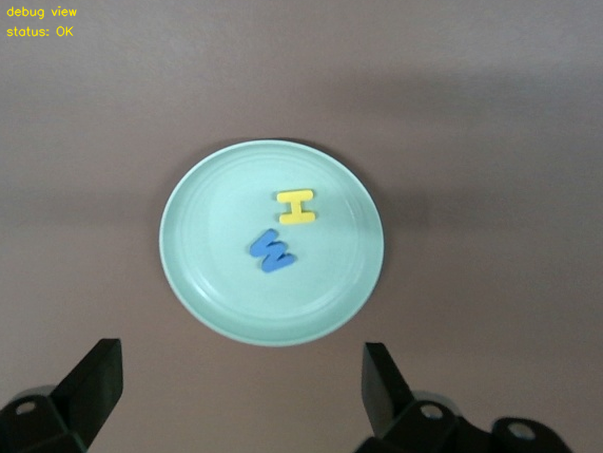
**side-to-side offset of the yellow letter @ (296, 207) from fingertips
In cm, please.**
3.5 cm to the right

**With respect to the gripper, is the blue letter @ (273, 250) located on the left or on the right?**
Right

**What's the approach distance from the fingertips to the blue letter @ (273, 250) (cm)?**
Around 21.9 cm

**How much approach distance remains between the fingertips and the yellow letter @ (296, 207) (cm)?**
Around 20.7 cm

